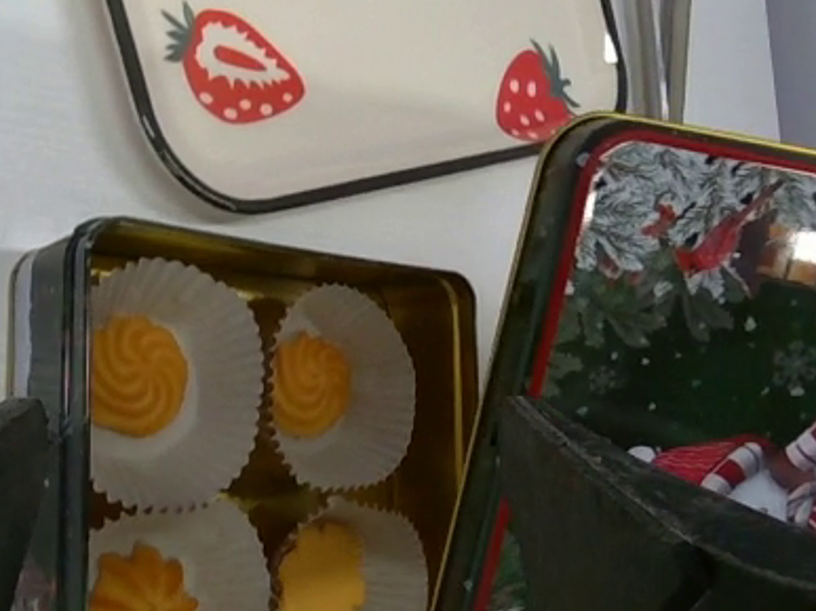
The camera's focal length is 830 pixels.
Is the lid near 703,285 positioned to the left or right of the gripper in this frame? Format: JSON -> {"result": "right"}
In the direction the gripper is pointing, how far off is the lid near 703,285 (centimetres)? Format: JSON -> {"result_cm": 4.1}
